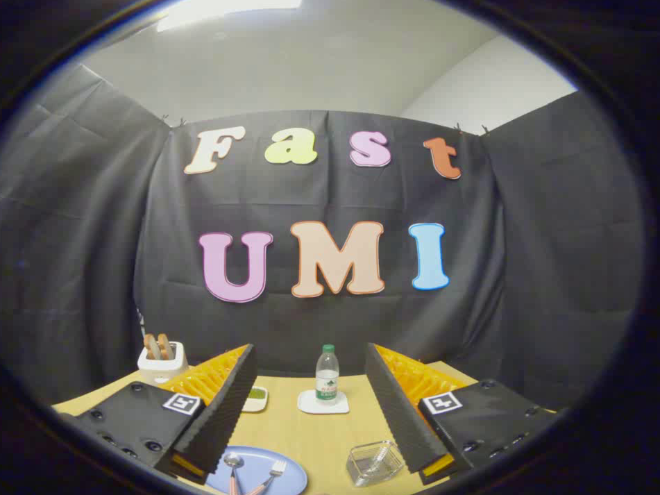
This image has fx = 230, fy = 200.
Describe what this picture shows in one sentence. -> Two gripper fingers reach over a light wooden table with a bottle, a plate with cutlery and a few other items, in front of a black cloth with colourful letters on it.
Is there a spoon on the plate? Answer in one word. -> Yes
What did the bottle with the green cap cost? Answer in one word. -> Unknown
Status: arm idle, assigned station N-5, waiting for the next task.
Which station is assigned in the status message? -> The assigned station is N-5.
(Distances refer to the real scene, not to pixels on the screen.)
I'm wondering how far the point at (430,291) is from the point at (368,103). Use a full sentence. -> The straight-line distance between the point at (368,103) and the point at (430,291) is 87 inches.
